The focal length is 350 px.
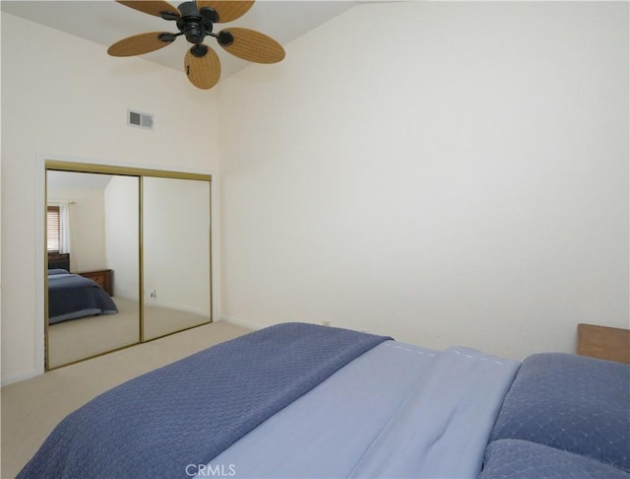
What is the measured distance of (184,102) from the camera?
3896 millimetres

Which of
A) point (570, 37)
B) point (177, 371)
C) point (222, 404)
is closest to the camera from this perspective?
point (222, 404)

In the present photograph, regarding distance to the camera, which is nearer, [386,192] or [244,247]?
[386,192]

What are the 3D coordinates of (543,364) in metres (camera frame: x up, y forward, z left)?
(-0.47, 1.31, -0.87)

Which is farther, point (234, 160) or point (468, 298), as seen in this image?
point (234, 160)

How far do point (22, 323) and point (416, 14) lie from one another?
400 cm

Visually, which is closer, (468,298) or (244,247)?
(468,298)

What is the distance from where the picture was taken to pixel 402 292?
283 centimetres

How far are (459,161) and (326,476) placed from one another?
2.29 metres

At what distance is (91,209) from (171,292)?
1172 mm

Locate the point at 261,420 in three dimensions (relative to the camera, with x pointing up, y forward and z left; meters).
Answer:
(-0.56, 1.07, 0.17)

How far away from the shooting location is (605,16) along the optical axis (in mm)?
2037

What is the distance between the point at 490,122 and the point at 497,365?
5.56 feet

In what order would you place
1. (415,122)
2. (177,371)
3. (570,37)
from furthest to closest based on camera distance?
(415,122) → (570,37) → (177,371)

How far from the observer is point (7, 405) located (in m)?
2.38

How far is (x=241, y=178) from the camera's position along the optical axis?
3.99m

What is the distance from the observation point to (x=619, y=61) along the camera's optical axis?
2002 millimetres

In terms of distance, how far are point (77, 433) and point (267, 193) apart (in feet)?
9.44

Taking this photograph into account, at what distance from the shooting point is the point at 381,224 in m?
2.93

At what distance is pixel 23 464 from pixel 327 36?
12.3ft

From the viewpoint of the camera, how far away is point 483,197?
244cm

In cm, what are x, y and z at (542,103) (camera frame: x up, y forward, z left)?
(87, 222, -147)

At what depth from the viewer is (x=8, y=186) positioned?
2.69 m
